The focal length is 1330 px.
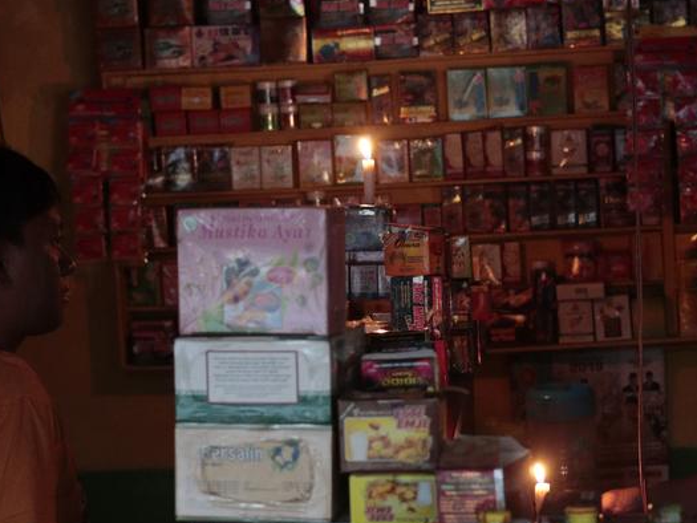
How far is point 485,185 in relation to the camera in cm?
533

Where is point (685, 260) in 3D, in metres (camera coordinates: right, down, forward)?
(1.33, 0.00, 5.21)

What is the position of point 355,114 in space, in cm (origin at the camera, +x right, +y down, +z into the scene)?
(3, -58, 531)

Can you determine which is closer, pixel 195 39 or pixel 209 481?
pixel 209 481

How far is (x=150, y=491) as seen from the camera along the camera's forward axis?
5537 millimetres

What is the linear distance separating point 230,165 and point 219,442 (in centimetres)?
375

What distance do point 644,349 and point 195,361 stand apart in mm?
4015

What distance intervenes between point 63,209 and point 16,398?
3.28 meters

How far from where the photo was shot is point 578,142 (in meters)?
5.28

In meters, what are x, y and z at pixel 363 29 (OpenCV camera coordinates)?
(0.06, -0.92, 5.27)

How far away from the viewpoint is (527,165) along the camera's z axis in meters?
5.28

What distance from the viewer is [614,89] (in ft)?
17.4

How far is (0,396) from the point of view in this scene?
2.33 metres

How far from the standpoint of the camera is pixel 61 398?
5.59 metres

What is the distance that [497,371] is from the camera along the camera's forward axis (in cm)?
545

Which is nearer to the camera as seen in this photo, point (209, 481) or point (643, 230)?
point (209, 481)

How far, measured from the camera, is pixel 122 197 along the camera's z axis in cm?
532

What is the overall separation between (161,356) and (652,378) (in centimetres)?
201

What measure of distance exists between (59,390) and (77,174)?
0.94m

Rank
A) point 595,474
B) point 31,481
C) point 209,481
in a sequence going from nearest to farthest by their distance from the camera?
point 209,481, point 31,481, point 595,474

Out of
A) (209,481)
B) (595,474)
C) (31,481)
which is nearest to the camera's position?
(209,481)

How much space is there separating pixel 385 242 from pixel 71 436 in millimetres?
3160

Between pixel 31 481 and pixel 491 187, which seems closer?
pixel 31 481
